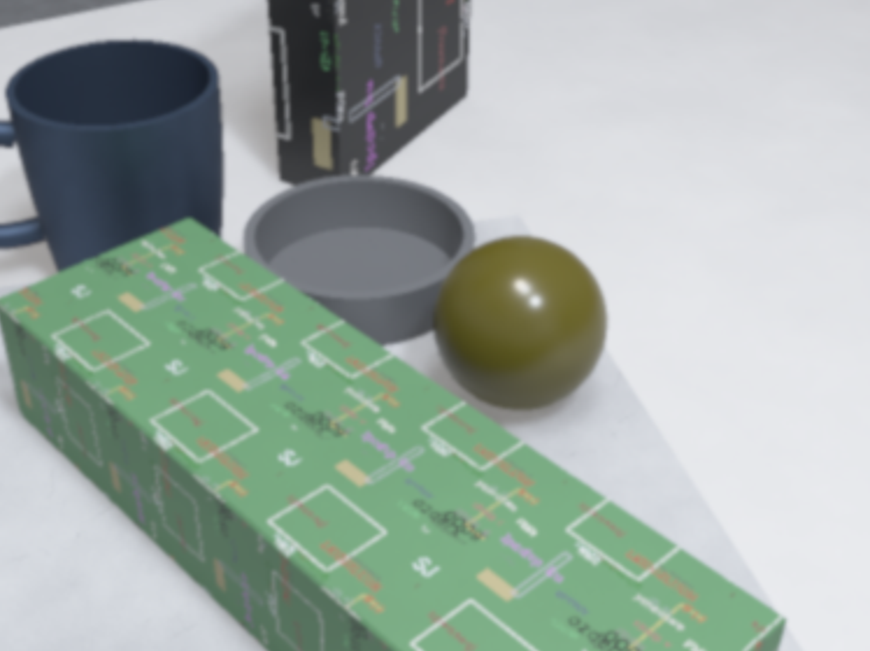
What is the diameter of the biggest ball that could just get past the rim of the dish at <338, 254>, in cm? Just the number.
7.7
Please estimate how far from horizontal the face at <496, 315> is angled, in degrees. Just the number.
52
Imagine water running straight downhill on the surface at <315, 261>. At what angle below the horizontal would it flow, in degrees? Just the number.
0
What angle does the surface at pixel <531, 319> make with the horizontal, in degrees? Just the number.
52
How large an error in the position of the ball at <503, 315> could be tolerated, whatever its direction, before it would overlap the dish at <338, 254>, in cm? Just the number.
1.4
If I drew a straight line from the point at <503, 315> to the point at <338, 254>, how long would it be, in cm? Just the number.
12.4
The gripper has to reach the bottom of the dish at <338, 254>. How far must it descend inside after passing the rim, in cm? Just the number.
2.1
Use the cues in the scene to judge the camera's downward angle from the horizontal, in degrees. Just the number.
36
